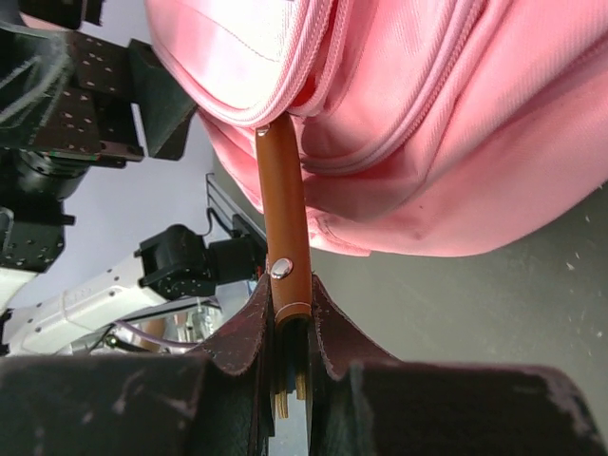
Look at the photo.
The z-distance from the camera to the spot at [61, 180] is 30.0 centimeters.
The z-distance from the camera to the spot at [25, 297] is 73.0 centimeters.
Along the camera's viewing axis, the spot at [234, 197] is 62.9 centimeters out.
